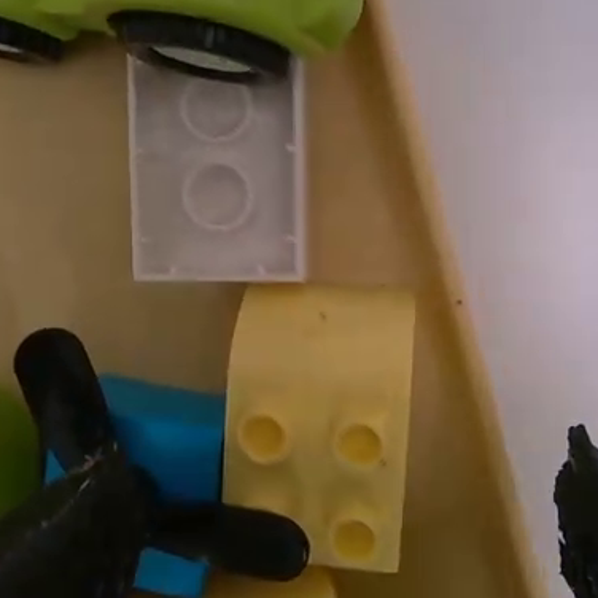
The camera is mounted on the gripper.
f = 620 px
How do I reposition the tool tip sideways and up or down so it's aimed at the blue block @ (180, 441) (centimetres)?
Just 2.6 cm left and 0.1 cm up.

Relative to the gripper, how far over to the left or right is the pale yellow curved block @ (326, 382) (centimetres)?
0.3 cm left or so.

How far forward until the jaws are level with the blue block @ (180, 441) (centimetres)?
It's 0.7 cm.

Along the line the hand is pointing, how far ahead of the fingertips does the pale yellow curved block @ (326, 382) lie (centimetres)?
Estimated 1.5 cm.

